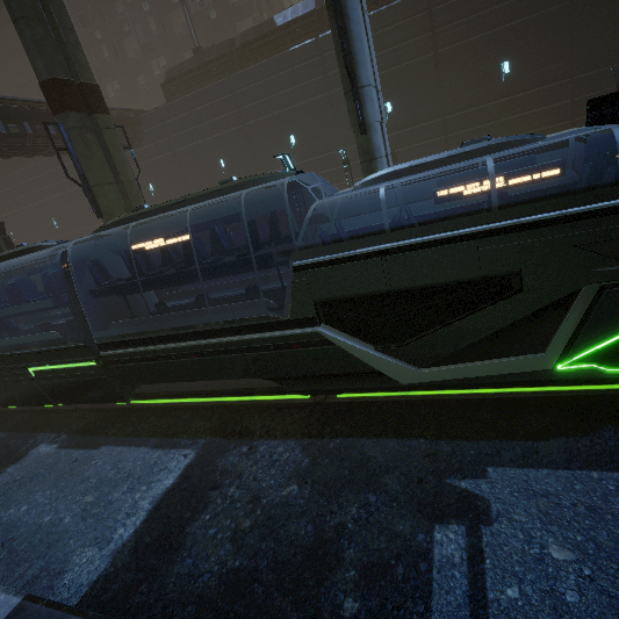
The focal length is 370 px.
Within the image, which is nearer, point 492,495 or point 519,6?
point 492,495

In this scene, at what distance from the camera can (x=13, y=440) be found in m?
13.3

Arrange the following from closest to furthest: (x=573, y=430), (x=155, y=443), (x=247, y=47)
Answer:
(x=573, y=430) < (x=155, y=443) < (x=247, y=47)

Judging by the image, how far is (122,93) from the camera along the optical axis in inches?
1457

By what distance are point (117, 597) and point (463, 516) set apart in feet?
20.3

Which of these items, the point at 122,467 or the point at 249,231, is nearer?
the point at 249,231

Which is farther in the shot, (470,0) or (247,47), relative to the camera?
(247,47)

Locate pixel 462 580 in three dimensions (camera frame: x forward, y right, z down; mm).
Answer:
(5276, 2208, 3906)

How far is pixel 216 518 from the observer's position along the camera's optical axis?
7519 mm

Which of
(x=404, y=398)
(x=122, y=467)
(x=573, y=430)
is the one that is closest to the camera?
(x=573, y=430)

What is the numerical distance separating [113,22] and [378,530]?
4750 centimetres

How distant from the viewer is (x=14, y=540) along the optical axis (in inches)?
333

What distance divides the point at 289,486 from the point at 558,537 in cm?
477

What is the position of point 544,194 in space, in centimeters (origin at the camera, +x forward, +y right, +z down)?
(784, 490, -239)

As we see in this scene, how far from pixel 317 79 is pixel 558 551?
2408 centimetres

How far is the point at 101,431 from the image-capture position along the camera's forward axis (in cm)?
1226

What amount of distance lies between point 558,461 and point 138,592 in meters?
7.83

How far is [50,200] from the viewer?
106 feet

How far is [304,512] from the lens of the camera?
23.2 feet

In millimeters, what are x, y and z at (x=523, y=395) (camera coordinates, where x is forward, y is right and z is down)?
(8258, 4764, 1927)

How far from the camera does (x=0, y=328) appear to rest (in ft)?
50.7

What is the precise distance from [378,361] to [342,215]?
1878 cm

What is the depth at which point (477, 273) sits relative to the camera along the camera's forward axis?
6.44m
